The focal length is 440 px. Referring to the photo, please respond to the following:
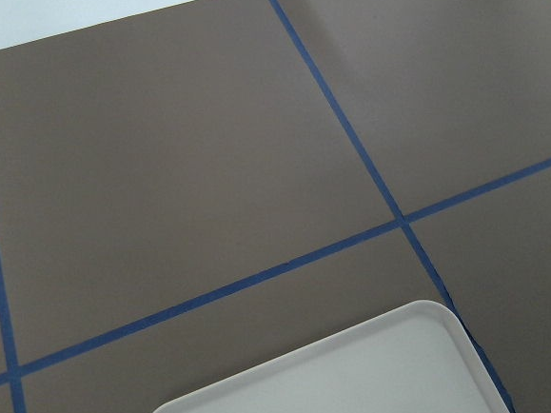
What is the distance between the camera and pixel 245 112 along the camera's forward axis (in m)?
0.53

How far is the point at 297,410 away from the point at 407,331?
5.03 inches

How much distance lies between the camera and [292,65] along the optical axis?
56.5 centimetres

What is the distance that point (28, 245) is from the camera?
44.9 cm

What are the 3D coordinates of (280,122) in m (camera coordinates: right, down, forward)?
(0.006, -0.100, 0.526)

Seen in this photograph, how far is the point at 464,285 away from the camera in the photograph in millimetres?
447

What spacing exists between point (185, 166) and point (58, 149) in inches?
5.64

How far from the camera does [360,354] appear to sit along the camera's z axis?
0.41 m

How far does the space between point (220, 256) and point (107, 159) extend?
17.3 cm

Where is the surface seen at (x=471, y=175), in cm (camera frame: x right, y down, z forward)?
(22.4, -3.5, 50.3)

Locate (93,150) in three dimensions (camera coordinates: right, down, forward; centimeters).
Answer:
(-20.4, -6.2, 49.9)

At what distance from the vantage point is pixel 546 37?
0.60 meters

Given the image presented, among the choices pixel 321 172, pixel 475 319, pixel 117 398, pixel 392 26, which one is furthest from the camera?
pixel 392 26

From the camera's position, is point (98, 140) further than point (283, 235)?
Yes

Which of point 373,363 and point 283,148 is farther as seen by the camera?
point 283,148

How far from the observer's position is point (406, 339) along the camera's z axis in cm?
42.0

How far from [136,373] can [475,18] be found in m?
0.62

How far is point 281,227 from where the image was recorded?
1.531 ft

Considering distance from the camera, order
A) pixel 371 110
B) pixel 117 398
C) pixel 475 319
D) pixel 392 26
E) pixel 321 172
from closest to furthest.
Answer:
pixel 117 398 < pixel 475 319 < pixel 321 172 < pixel 371 110 < pixel 392 26

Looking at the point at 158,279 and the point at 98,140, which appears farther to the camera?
the point at 98,140

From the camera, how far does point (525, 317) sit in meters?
0.43

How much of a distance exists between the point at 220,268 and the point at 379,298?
0.529 feet

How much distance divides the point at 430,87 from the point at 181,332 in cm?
41.6
